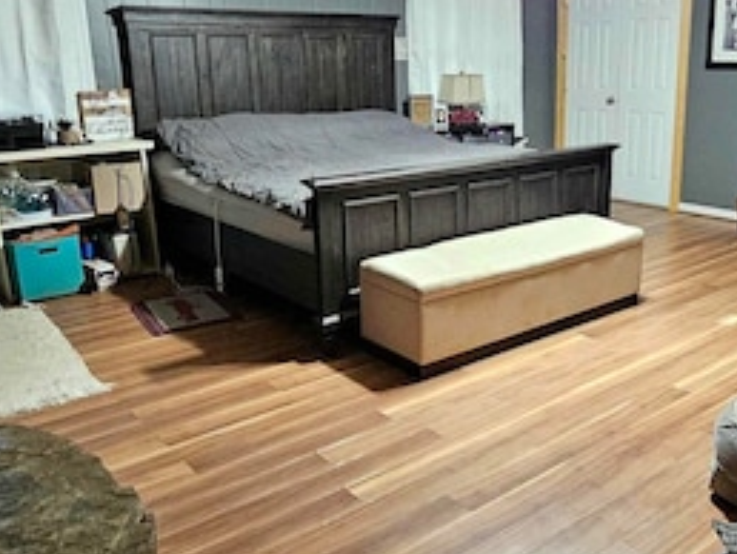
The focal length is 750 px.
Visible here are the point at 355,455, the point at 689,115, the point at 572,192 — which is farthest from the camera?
the point at 689,115

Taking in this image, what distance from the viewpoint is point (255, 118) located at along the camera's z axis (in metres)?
4.91

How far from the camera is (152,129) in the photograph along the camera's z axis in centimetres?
481

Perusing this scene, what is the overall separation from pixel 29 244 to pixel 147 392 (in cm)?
159

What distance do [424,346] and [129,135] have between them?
2542mm

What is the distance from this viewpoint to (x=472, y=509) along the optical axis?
2257 millimetres

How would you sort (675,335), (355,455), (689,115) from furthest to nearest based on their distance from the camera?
(689,115) → (675,335) → (355,455)

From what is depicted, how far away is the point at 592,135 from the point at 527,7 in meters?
1.31

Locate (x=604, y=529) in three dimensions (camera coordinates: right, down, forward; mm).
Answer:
(684, 718, 2116)

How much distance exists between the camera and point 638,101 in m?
6.19

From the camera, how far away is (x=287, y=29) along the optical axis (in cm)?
518

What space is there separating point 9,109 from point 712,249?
14.5 feet

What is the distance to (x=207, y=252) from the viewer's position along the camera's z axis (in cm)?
449

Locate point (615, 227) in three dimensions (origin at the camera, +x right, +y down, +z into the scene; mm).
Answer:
(1305, -266, 3793)

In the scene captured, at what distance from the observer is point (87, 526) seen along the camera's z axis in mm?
2267

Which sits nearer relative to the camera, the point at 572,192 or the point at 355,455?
the point at 355,455

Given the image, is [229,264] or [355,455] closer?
[355,455]

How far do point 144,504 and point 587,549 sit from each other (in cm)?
132

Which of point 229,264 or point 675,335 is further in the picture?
point 229,264

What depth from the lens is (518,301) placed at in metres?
3.34

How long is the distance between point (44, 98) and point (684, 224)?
451 cm

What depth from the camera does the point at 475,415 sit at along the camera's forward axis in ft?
9.20

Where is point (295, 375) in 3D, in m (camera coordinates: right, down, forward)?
(-0.28, 0.41, 3.25)
